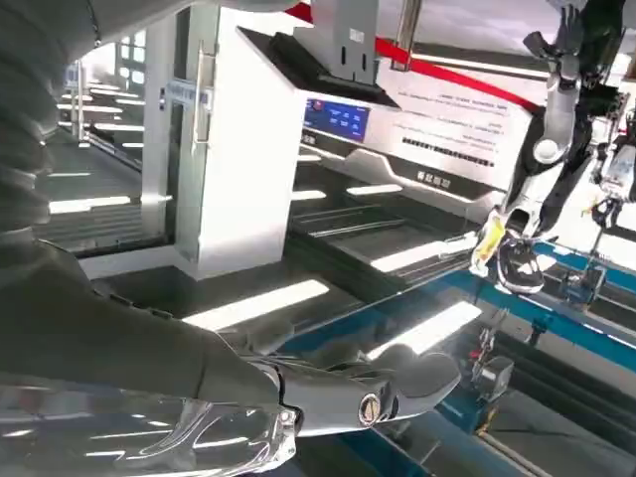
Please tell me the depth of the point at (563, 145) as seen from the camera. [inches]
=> That's 56.9in.
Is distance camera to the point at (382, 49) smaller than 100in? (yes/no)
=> Yes.
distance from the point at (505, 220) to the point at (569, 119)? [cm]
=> About 43.0cm.
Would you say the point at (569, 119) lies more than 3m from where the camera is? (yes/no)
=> No.
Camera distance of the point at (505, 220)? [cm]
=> Somewhere near 166.7cm.
